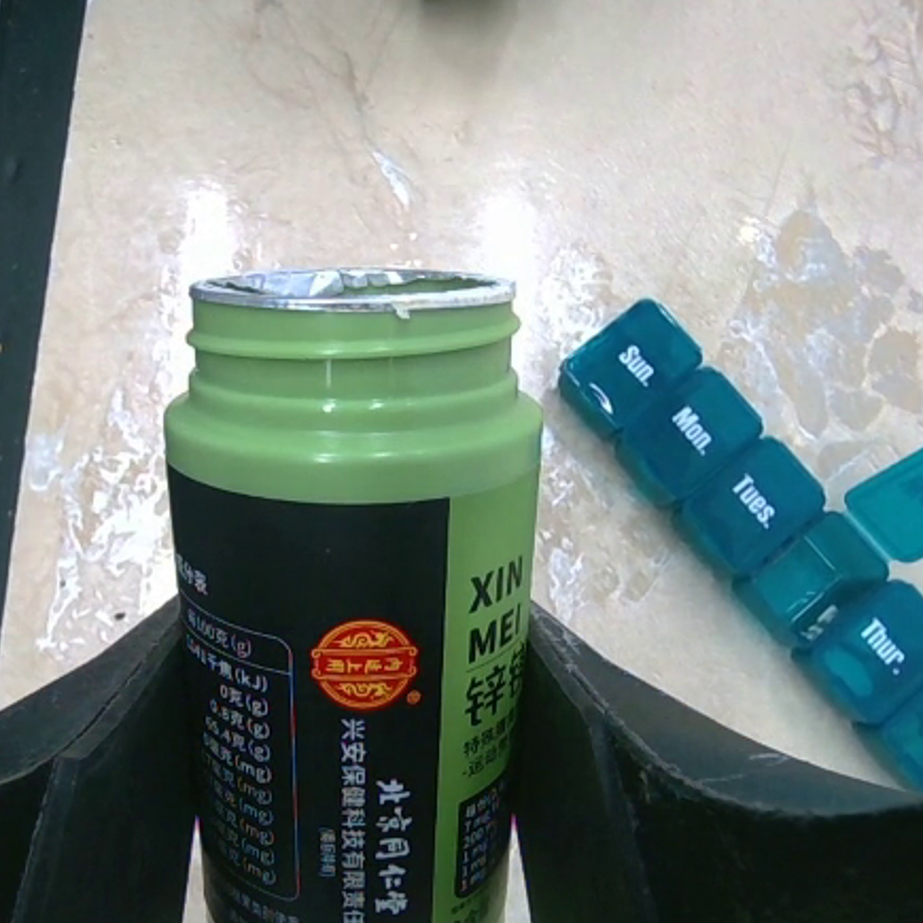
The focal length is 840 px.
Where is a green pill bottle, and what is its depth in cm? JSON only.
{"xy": [353, 690], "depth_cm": 9.8}
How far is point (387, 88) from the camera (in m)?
0.303
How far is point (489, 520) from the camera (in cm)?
9.7
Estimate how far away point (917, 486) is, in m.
0.239
